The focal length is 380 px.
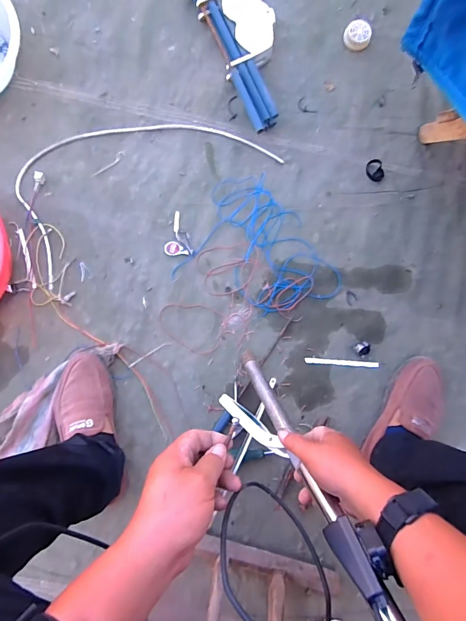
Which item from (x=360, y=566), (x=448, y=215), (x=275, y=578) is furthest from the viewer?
(x=448, y=215)

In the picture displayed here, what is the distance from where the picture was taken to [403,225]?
28.66 inches

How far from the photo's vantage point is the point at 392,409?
67.8cm

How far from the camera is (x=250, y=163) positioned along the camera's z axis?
2.405 feet

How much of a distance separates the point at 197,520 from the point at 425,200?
0.689 m

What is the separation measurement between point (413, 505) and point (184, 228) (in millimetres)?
563

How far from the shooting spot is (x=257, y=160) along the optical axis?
73.2cm

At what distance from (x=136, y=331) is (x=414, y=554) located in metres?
0.535

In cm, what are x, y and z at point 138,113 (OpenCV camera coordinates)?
(-18.0, -37.5, 72.6)

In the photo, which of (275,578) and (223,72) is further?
(223,72)

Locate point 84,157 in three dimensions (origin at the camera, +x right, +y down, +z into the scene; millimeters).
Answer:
(-277, -286, 713)

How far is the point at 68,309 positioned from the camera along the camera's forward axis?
27.56 inches

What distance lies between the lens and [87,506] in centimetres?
54.3

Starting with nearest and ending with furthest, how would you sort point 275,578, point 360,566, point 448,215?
point 360,566 < point 275,578 < point 448,215

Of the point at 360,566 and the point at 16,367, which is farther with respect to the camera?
the point at 16,367

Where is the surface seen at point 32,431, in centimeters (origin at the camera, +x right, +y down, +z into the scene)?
(-34.9, 21.1, 66.6)

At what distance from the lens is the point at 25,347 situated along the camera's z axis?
2.269 feet

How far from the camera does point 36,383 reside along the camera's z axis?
68.7 cm

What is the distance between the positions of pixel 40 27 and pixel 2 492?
0.795m

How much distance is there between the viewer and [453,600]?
283mm

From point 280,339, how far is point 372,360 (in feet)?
0.576

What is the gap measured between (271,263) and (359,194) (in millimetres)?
220

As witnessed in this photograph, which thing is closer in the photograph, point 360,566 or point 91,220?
point 360,566
